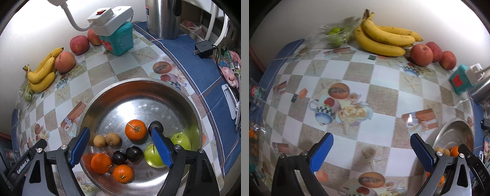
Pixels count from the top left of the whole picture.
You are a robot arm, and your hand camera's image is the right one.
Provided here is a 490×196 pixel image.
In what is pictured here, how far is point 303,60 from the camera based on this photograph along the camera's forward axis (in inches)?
8.93

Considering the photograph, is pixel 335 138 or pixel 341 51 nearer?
pixel 335 138

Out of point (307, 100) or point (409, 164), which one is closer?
point (409, 164)

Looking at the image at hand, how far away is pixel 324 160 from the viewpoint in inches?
5.72

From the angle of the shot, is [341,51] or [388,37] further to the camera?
[341,51]

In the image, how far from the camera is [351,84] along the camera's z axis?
0.664 ft

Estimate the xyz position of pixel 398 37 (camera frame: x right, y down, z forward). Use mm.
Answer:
(74, -187, 193)

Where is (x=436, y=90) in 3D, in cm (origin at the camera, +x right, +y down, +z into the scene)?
(18.7, -4.4, 21.1)

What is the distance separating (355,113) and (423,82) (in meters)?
0.19

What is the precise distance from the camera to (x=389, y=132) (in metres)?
0.17

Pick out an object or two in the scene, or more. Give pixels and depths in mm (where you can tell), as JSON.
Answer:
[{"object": "checkered tablecloth", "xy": [378, 93], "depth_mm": 197}, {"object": "clear bag", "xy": [336, 36]}]

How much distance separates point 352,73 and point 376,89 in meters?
0.07

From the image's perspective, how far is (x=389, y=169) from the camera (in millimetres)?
148

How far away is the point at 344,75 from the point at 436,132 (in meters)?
0.26

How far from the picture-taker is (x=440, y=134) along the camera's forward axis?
0.14 meters

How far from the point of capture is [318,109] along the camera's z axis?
18.1cm

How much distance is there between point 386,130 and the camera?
174 millimetres

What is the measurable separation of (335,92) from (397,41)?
20.9 cm
